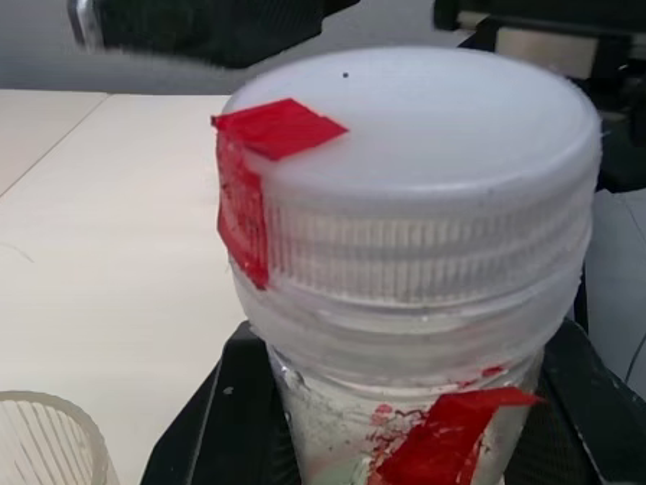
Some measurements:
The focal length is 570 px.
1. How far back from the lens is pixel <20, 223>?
I'd estimate 0.411 metres.
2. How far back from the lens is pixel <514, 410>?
I'd estimate 0.060 metres.
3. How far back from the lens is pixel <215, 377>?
I'd estimate 0.068 metres.
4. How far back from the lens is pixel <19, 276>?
I'd estimate 0.358 metres.
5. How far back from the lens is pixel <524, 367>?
I'd estimate 0.059 metres.
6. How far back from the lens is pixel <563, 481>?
I'd estimate 0.060 metres.
